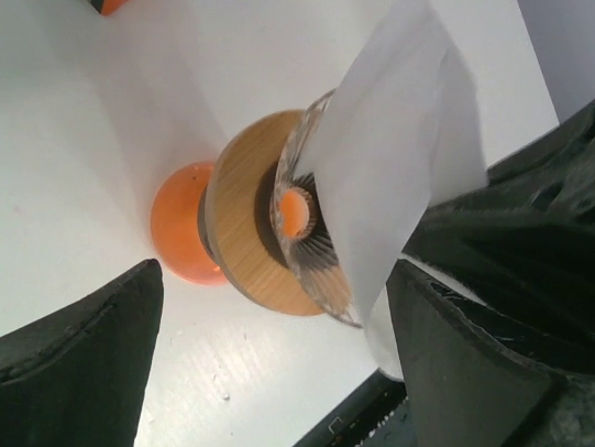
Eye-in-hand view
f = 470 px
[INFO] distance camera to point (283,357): 38.2 cm.
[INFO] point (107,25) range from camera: 31.6 cm.
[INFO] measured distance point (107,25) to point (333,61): 19.1 cm.
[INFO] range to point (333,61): 41.5 cm.
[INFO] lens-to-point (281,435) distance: 37.9 cm.
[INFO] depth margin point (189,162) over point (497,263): 21.5 cm.
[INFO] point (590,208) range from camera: 8.8 cm.
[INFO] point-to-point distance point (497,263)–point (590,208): 4.3 cm.
